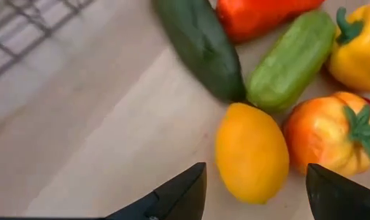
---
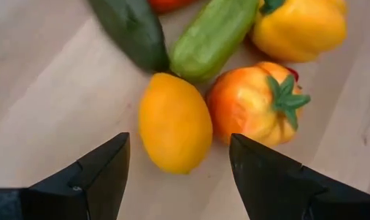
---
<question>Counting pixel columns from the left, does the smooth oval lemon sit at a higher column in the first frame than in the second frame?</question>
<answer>yes</answer>
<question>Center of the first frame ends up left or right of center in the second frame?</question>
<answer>left</answer>
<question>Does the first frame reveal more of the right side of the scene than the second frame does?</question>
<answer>no</answer>
